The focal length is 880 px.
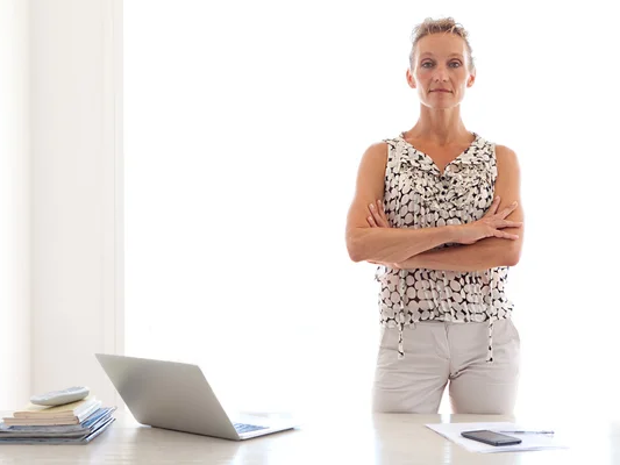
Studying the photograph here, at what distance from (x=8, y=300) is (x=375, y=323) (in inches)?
64.1

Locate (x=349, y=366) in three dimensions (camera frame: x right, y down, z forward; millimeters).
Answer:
(186, 631, 4121)

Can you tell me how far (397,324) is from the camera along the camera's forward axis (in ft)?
7.77

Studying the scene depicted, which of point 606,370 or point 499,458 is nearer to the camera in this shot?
point 499,458

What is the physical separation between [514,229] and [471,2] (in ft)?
6.15

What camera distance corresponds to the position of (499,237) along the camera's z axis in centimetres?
242

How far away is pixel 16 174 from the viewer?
3.59 meters

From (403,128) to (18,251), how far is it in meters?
1.79

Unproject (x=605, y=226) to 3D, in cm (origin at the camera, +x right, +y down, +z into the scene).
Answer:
(135, -3, 403)

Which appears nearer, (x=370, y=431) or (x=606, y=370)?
(x=370, y=431)

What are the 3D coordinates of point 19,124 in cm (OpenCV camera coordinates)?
(-121, -45, 363)

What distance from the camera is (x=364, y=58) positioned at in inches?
161

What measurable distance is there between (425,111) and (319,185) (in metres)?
1.53

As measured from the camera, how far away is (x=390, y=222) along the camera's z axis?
8.30 feet

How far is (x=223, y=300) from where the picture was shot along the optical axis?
4076 millimetres

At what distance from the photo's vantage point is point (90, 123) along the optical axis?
3.79 m

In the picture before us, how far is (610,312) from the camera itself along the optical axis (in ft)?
13.2

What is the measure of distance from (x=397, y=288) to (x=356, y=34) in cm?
199

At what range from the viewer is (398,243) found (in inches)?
93.1

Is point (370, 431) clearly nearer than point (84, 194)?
Yes

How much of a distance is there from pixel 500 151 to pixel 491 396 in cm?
73
